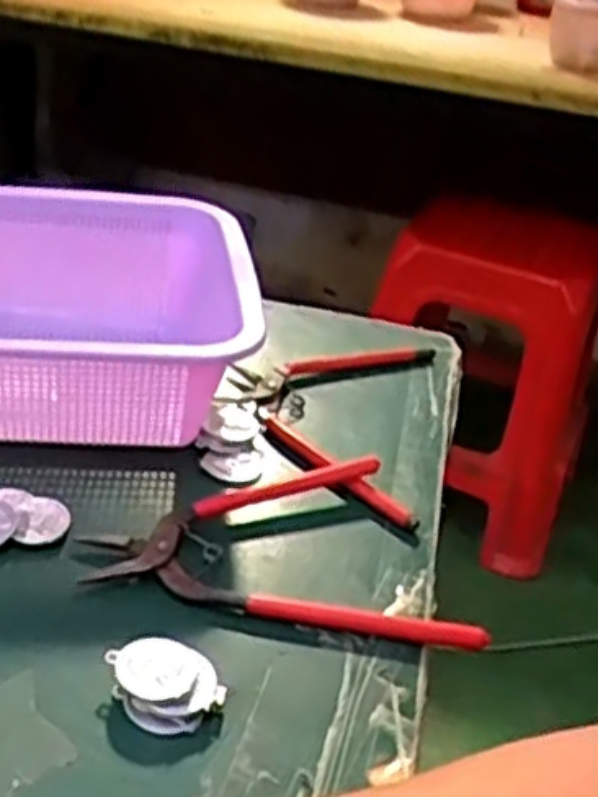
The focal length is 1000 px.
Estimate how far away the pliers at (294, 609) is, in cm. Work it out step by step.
Edges: (88, 574), (489, 640)
Actual size parallel to the image plane: about 18.1 cm
Apparent size = sqrt((489 - 88)^2 + (640 - 574)^2) = 406 px
Distance = focal length * actual size / apparent size = 1000 * 18.1 / 406 = 44.6 cm
